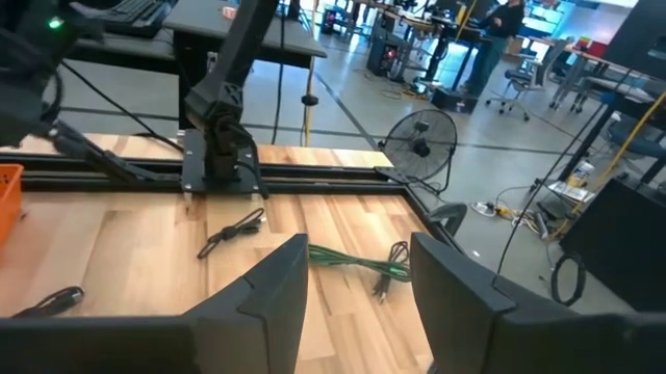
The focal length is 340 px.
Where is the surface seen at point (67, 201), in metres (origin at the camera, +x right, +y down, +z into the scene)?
(-0.373, 0.015, 0.473)

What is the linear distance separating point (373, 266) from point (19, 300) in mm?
409

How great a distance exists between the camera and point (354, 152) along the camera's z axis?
801 mm

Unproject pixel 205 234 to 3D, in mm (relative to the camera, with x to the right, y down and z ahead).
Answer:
(-181, 64, 487)

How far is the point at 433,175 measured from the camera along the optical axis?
8.141 ft

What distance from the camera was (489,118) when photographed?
4670 millimetres

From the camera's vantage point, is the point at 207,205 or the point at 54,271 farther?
the point at 207,205

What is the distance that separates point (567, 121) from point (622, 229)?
13.517 ft

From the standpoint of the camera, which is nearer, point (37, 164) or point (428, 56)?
point (37, 164)

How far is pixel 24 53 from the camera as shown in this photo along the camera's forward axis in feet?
0.997

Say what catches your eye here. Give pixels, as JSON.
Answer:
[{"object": "green cable", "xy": [359, 259]}]

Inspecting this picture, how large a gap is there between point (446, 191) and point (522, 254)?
27.76 inches

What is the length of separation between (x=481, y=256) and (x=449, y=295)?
87.46 inches

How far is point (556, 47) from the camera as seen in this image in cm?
480.2

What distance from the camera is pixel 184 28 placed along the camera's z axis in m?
0.881

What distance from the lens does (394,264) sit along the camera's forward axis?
19.34 inches

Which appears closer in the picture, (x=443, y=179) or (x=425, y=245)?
(x=425, y=245)

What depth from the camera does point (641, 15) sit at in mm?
2224
